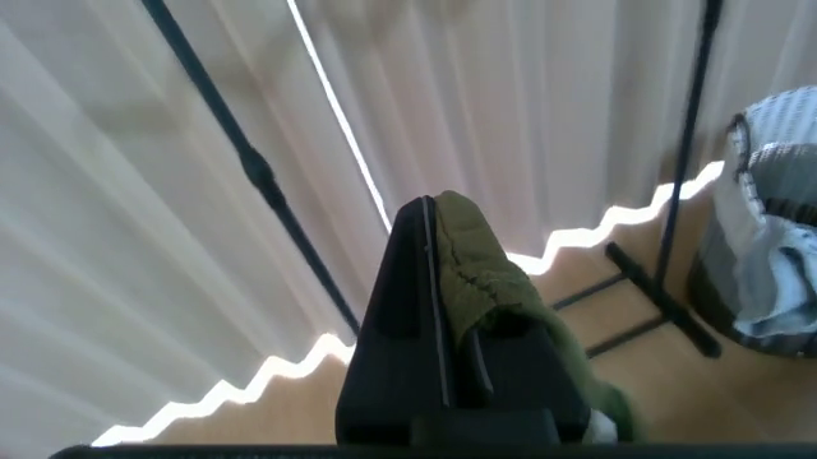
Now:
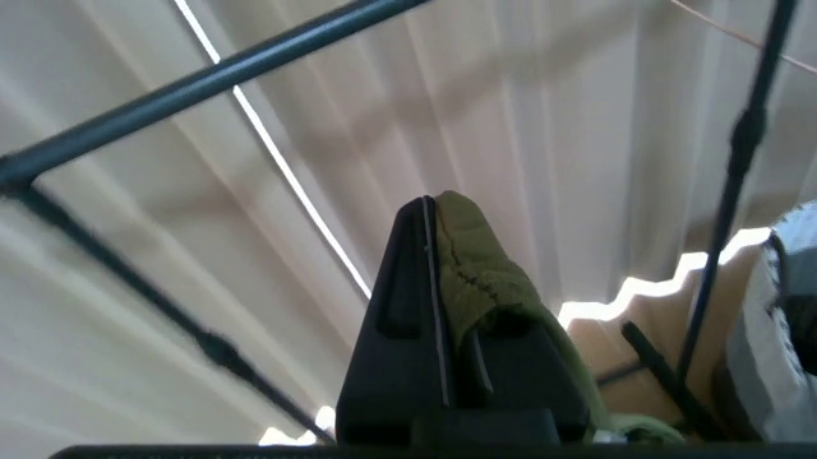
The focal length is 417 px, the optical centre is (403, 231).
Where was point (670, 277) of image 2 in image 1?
[648, 204]
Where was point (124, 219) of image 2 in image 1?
[153, 93]
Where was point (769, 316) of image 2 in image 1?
[735, 187]
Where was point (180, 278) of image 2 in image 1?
[199, 168]
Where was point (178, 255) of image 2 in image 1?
[199, 140]
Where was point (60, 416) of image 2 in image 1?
[68, 326]
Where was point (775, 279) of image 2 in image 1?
[739, 153]
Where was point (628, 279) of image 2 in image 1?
[611, 208]
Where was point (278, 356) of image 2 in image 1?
[286, 266]
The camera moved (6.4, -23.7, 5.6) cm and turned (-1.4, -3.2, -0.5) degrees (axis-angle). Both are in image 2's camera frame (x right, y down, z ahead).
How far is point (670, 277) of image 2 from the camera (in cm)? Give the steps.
Match in image 1: (648, 204)
Lens distortion: small
Corrected for the turn = (648, 204) rotated by (1.4, 3.2, 0.5) degrees = (681, 195)
Parallax in y = 195 - 277 = -82 px
Pixels from centre = 195 - 231 = -36 px
Depth = (focal length * move down - pixels from centre * move ahead) / parallax = (417 * (-23.7) - (-36) * 5.6) / (-82) = (-9882.9 - (-201.6)) / (-82) = -9681.3 / (-82) = 118.1 cm
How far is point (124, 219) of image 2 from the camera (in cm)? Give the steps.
Match in image 1: (153, 93)
Lens distortion: small
Corrected for the turn = (153, 93) rotated by (1.4, 3.2, 0.5) degrees = (183, 84)
Parallax in y = 84 - 219 = -135 px
Pixels from centre = 84 - 231 = -147 px
Depth = (focal length * move down - pixels from centre * move ahead) / parallax = (417 * (-23.7) - (-147) * 5.6) / (-135) = (-9882.9 - (-823.2)) / (-135) = -9059.7 / (-135) = 67.1 cm
